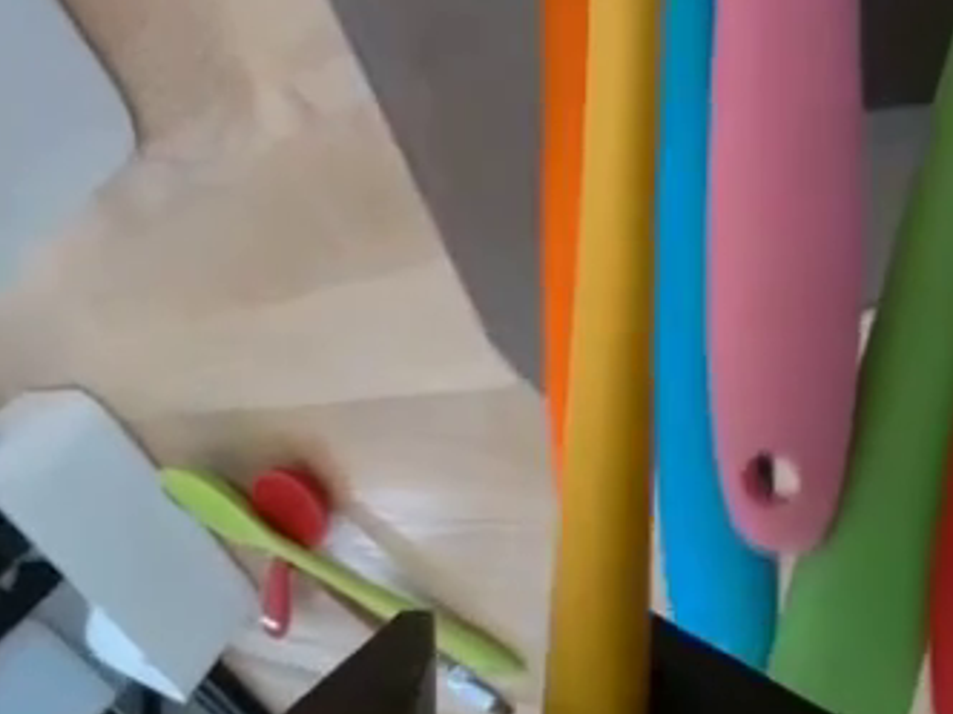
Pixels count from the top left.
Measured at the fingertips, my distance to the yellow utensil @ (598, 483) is 26 mm.
